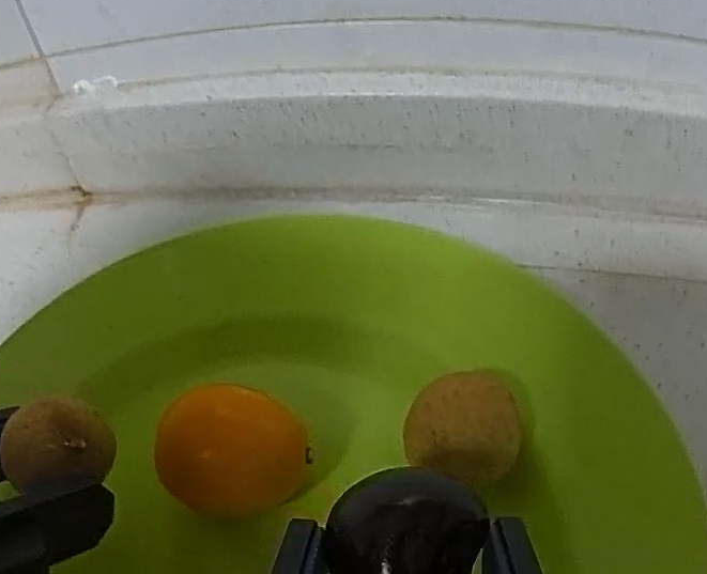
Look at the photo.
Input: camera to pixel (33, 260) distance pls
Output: ~245 millimetres.
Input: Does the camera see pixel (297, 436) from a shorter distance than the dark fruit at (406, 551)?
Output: Nope.
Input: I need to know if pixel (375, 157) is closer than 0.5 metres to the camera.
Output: Yep.
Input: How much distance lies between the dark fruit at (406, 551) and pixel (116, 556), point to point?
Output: ~94 millimetres.
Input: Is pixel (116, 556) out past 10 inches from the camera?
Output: Nope.
